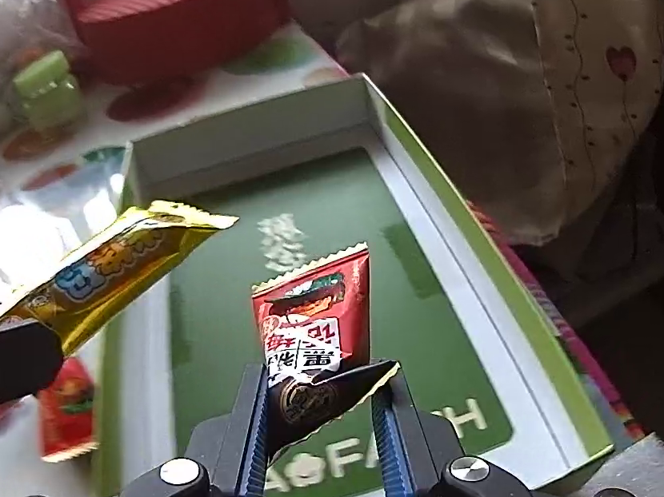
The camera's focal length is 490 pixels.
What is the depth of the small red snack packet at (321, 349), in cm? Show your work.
True size ≈ 2.5 cm
Opposite edges: (265, 355), (370, 345)
Size in the image = √((370 − 265)² + (355 − 345)²) = 105 px
Depth = focal length × true size ÷ size in the image = 490 × 2.5 ÷ 105 = 11.7 cm
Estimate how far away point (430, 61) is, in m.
0.554
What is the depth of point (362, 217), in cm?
23.9
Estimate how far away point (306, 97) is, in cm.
28.0
